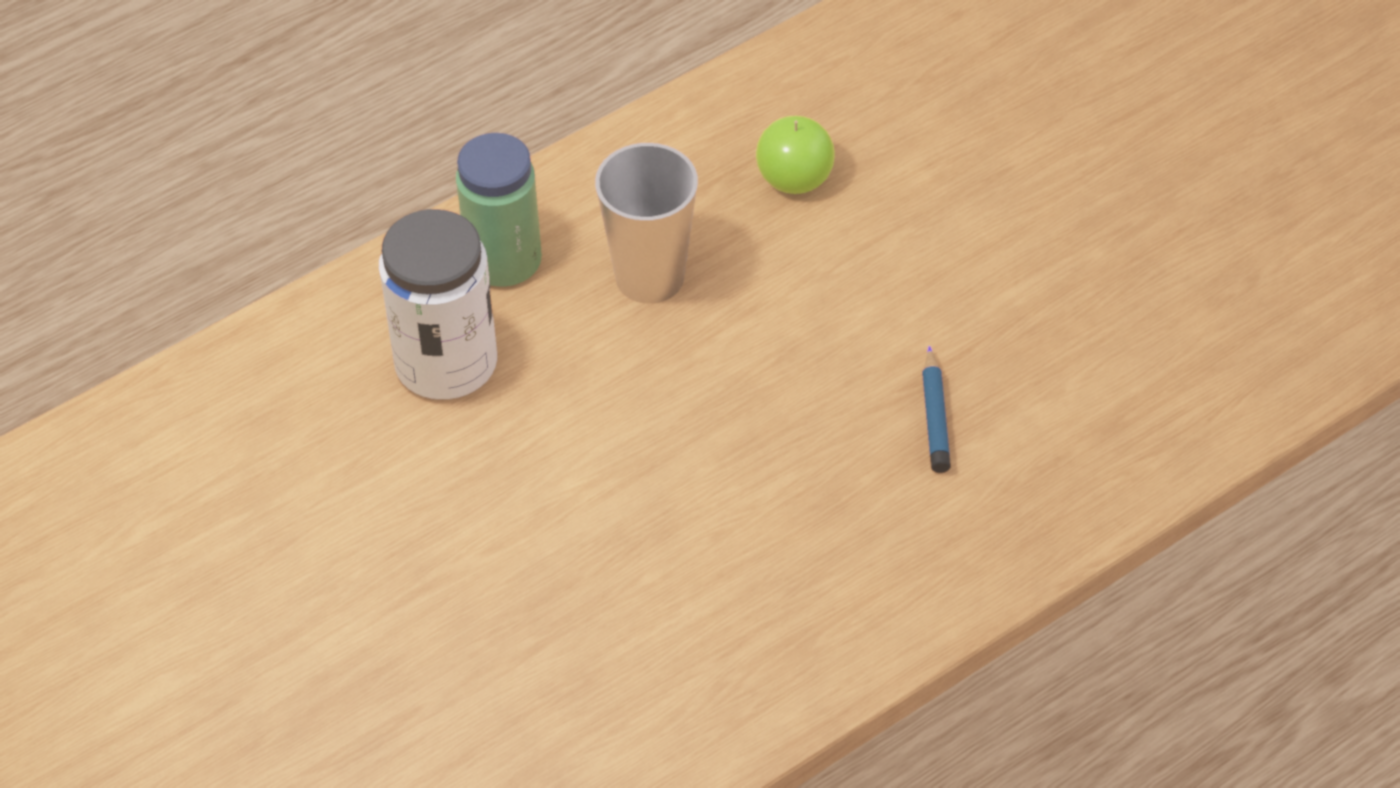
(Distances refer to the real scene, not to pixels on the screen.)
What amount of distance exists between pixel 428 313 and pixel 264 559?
218mm

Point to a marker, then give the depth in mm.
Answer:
[935, 415], 2185 mm

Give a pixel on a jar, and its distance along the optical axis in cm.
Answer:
[501,204], 219.9 cm

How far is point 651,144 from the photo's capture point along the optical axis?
2220mm

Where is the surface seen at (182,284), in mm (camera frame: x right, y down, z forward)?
(-564, -119, 3158)

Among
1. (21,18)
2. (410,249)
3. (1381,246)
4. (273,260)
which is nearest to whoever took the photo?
(410,249)

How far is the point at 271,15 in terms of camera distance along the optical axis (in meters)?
3.40

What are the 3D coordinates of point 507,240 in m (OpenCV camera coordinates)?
(-0.148, -0.118, 2.233)

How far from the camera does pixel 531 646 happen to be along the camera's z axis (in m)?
2.08

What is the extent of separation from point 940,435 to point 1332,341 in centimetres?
32.5

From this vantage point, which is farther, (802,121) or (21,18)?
(21,18)

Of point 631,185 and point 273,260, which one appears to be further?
point 273,260

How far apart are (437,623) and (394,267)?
0.26 m

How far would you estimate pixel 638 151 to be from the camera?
222.2cm

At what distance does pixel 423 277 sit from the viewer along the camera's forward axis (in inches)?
82.96

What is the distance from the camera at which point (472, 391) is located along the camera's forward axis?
2.21m

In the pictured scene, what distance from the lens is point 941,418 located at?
2.18m

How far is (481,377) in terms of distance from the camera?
2210 mm

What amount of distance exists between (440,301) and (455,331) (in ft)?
0.13
